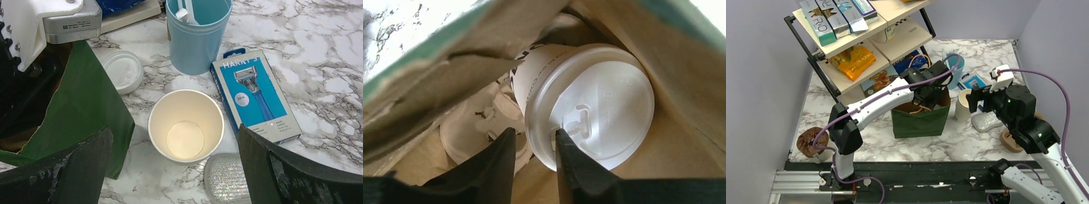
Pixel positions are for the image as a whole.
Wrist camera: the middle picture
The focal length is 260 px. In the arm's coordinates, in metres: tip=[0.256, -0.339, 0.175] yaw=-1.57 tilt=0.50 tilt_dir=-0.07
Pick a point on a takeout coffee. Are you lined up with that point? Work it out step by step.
Takeout coffee: pixel (584, 104)
Going straight down, the gripper lands at: (535, 132)
Error right in the image ≈ 0.028 m
Error up in the image ≈ 0.015 m
Image right, in the arm's axes = (cos(yaw), sin(yaw)) = (cos(-1.57), sin(-1.57)) = (0.001, -1.000)
Image up, in the arm's axes = (-sin(yaw), cos(yaw)) = (1.000, 0.001)
Move = error right × image right + error up × image up = 0.028 × (0.001, -1.000) + 0.015 × (1.000, 0.001) = (0.015, -0.028) m
Goal = tip + move = (0.256, -0.339) + (0.015, -0.028) = (0.271, -0.367) m
Length of the move = √(0.015² + (-0.028)²) = 0.032 m
Lined up (within 0.02 m)? 0.032 ≥ 0.02, so no
